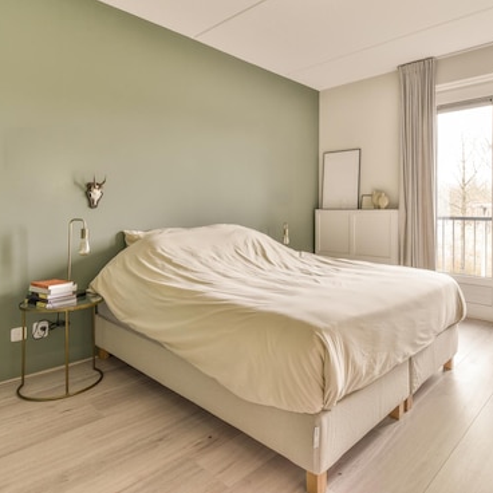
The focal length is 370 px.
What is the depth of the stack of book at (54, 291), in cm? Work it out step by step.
Edge pixels: (27, 293), (77, 294)
Physical size ≈ 31.4 cm
Size in pixels = sqrt((77 - 27)^2 + (294 - 293)^2) = 50 px
Distance = focal length * physical size / size in pixels = 370 * 31.4 / 50 = 232.4 cm
